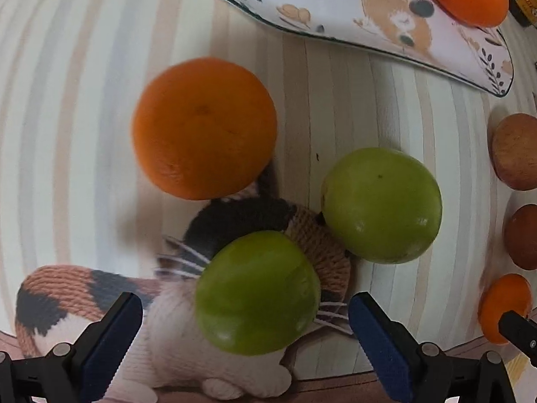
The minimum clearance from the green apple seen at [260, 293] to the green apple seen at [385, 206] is 1.7 centimeters.
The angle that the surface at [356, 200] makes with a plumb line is 43°.
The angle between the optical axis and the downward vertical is 7°.
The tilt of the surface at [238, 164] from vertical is 46°.
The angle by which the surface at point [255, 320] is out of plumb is 88°.
